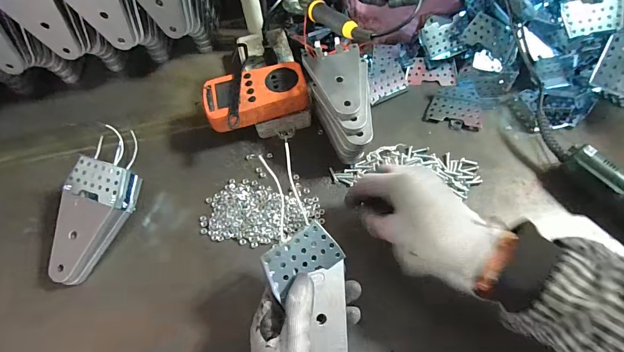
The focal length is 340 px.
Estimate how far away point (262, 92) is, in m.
0.413
